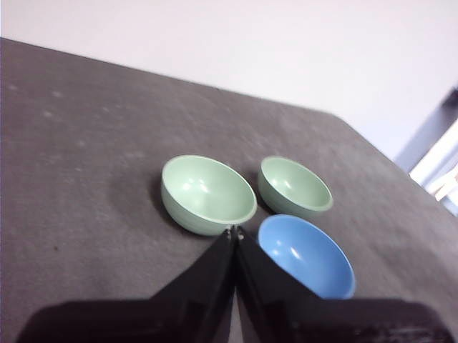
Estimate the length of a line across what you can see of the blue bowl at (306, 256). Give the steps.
Physical size ≈ 13.7 cm
Edges: (263, 220), (354, 289)
Size in the image = √((354 - 263)² + (289 - 220)²) = 114 px
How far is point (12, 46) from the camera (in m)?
0.63
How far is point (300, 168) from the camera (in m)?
0.63
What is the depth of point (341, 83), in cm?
112.9
